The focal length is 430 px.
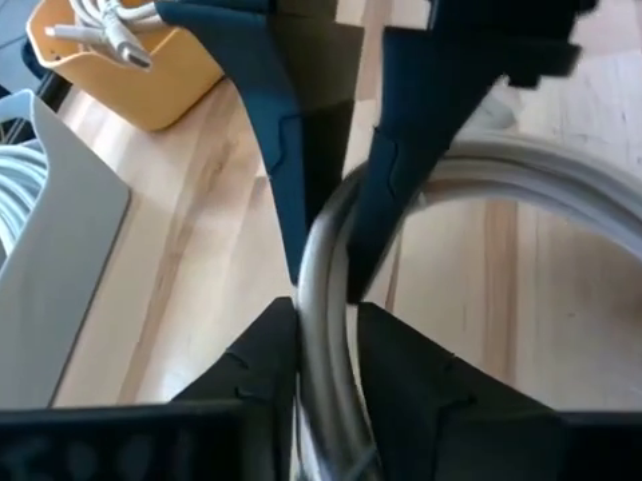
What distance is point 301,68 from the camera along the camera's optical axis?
103 mm

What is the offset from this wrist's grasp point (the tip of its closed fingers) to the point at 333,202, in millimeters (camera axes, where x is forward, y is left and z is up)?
(9, 0, 31)

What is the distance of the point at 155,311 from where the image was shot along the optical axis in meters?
0.22

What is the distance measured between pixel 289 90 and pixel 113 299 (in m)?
0.19

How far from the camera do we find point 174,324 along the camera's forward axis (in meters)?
0.21

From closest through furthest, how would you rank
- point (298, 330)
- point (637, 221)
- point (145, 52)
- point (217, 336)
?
1. point (298, 330)
2. point (637, 221)
3. point (217, 336)
4. point (145, 52)

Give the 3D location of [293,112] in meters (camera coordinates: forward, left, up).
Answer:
(0.104, 0.007, 0.031)

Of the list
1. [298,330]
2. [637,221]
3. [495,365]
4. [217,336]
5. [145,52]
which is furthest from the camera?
[145,52]

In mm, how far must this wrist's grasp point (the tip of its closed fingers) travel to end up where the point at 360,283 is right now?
13

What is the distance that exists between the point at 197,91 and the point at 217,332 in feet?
0.57

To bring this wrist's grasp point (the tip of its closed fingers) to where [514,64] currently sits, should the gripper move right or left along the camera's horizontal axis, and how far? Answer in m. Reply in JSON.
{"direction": "right", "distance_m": 0.031}

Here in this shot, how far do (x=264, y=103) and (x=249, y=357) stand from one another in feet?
0.20

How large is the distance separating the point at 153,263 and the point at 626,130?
9.01 inches

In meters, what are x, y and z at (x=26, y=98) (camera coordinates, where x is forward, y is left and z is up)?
(0.234, 0.167, 0.081)

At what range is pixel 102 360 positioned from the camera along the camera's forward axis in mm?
224

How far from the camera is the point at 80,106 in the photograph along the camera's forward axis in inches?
15.11

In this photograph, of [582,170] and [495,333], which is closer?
[582,170]

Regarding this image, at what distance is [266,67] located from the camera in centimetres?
9.7

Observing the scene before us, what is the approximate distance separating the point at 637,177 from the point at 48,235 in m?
0.26

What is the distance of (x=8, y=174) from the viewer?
0.24 meters

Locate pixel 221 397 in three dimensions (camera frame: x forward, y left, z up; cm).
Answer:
(6.0, 1.4, -2.2)

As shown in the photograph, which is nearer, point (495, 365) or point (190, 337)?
point (495, 365)

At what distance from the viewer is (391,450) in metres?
0.08

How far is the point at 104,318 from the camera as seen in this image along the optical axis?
0.782 feet

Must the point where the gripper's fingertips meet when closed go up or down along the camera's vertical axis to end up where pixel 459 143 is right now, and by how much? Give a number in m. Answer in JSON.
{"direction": "up", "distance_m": 0.046}

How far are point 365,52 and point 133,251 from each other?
0.18 m

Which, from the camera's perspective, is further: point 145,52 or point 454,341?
point 145,52
